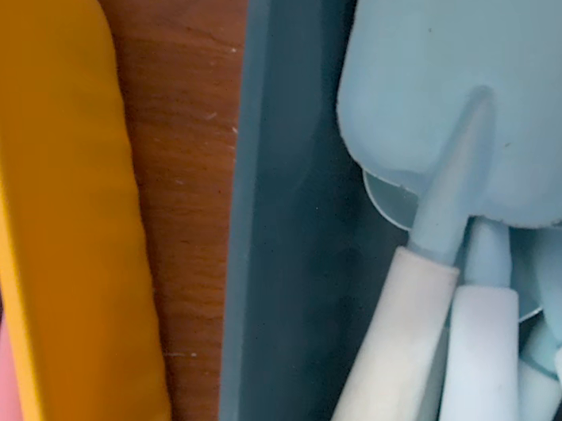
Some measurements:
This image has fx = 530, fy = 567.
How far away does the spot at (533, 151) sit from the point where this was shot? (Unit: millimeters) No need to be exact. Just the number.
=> 121
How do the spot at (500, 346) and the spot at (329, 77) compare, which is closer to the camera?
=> spot at (500, 346)
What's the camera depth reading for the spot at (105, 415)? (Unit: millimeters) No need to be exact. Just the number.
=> 181
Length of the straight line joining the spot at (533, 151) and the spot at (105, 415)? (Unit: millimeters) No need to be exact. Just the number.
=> 149
